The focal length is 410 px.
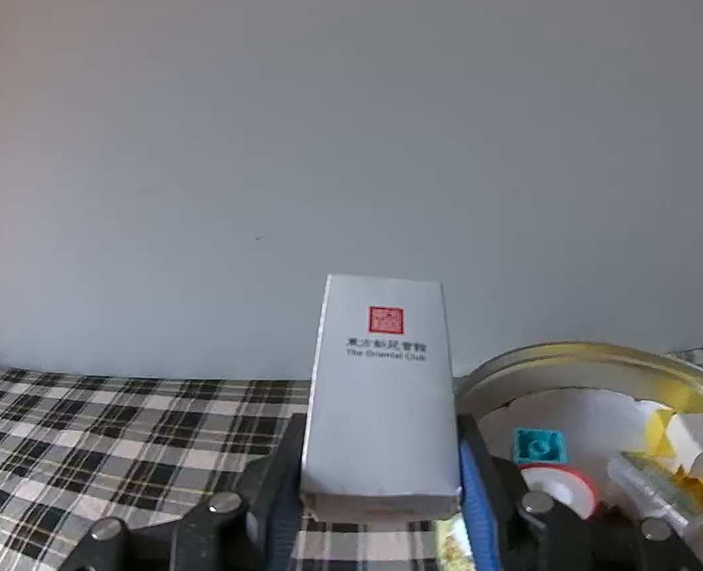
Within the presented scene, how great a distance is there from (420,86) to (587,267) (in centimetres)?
23.1

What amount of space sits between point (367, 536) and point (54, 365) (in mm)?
410

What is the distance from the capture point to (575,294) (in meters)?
0.360

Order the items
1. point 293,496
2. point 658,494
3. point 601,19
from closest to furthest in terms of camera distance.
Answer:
1. point 293,496
2. point 658,494
3. point 601,19

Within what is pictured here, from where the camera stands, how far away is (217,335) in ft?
1.226

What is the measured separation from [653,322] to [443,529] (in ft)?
1.199

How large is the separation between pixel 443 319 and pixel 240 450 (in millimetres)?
223

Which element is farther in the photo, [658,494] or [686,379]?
[686,379]

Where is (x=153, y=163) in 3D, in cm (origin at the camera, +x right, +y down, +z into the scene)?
(-17.9, -11.3, 32.9)

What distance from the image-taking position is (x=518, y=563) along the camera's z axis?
0.190 feet

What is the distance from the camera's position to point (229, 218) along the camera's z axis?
34.4 cm

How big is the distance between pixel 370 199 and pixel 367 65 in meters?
0.116

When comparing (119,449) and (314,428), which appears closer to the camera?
(314,428)

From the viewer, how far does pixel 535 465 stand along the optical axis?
19.2 centimetres

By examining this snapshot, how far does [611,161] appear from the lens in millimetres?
320

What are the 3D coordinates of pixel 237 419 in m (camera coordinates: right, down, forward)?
(-0.096, 0.110, 0.318)

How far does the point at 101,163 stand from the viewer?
327 millimetres

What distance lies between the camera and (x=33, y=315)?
37.0cm

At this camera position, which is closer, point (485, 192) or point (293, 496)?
point (293, 496)

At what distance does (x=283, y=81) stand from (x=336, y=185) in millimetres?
102

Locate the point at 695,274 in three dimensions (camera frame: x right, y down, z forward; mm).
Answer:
(398, -24, 351)

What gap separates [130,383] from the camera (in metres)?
0.370

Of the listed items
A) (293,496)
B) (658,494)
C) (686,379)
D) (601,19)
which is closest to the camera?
(293,496)
